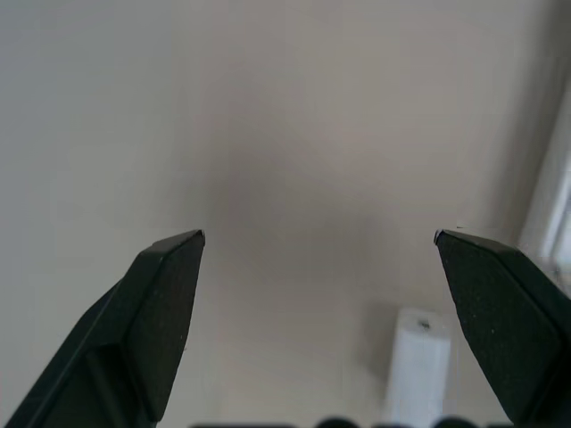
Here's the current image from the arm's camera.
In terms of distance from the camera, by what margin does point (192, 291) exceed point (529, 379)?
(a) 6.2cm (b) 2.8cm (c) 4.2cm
(b) 2.8cm
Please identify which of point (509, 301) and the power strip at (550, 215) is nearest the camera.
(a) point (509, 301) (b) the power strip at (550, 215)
(a) point (509, 301)
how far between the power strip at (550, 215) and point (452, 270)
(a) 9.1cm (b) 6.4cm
(a) 9.1cm
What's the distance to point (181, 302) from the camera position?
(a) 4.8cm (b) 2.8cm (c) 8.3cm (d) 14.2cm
(c) 8.3cm
